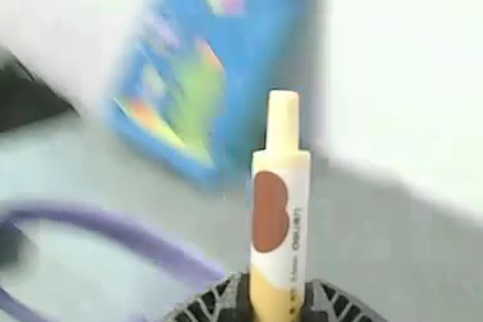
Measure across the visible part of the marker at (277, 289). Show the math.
Real size ≈ 1.1 cm
Opposite edges: (250, 288), (305, 290)
Size in the image = √((305 - 250)² + (290 - 288)²) = 55 px
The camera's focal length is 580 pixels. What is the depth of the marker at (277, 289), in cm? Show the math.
Depth = focal length × real size / size in the image = 580 × 1.1 / 55 = 11.6 cm
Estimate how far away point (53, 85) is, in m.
1.018
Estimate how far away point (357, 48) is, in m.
0.592
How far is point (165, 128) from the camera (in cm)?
63.1
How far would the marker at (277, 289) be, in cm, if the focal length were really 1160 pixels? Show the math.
Depth = focal length × real size / size in the image = 1160 × 1.1 / 55 = 23.2 cm
